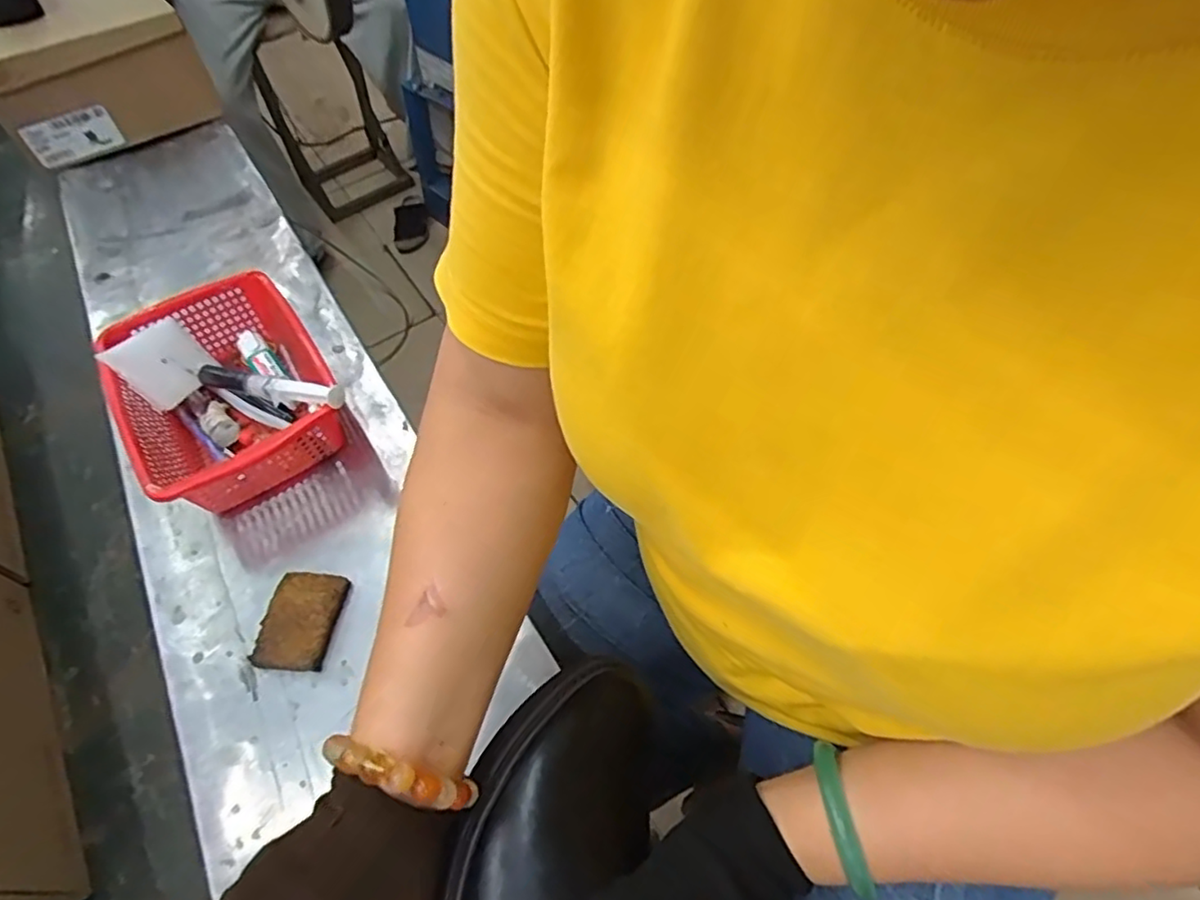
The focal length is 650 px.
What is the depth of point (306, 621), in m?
0.44
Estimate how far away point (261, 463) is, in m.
0.50
